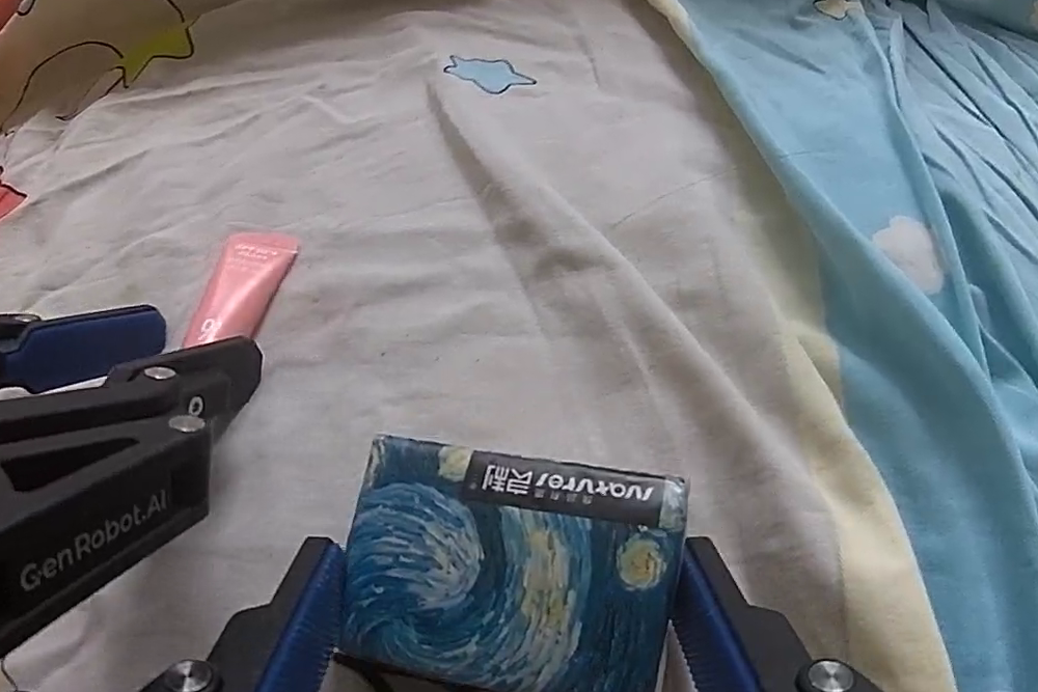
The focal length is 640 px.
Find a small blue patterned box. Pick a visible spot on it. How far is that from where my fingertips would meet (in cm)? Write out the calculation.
Where the fingertips would meet: pixel (512, 566), depth: about 12.9 cm
Small blue patterned box: pixel (502, 573), depth: about 11.0 cm
Forward = object depth - fingertip depth = 11.0 - 12.9 = -1.9 cm
Right of the fingertips: about -0.2 cm
Down from the fingertips: about -0.4 cm
Straight-line distance = sqrt(forward^2 + right^2 + down^2) = sqrt((-1.9)^2 + (-0.2)^2 + (-0.4)^2) = 2.0 cm
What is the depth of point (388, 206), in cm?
19.5
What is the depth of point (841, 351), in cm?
14.9
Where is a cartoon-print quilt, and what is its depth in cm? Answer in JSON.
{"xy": [675, 119], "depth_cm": 20.5}
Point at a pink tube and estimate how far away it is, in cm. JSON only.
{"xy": [254, 264], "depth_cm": 18.4}
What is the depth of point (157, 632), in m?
0.131
